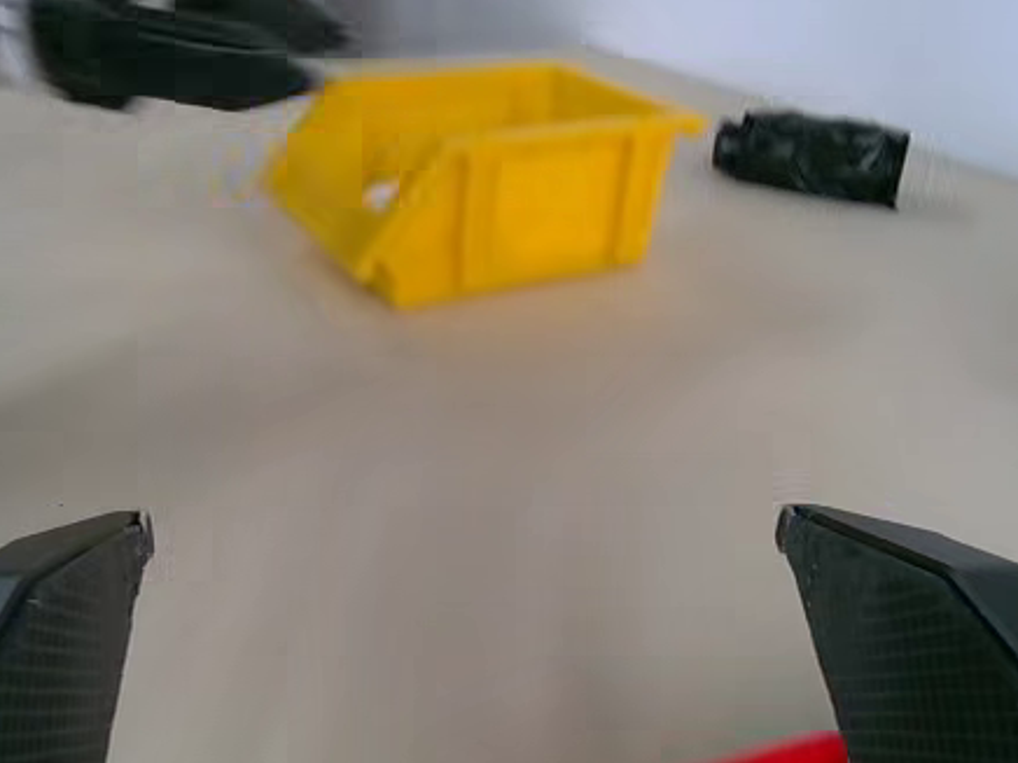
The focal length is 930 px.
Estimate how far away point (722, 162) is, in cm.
61.9
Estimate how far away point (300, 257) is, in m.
0.503
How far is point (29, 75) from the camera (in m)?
0.320
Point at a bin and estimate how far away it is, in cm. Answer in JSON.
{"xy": [454, 183], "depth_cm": 39.5}
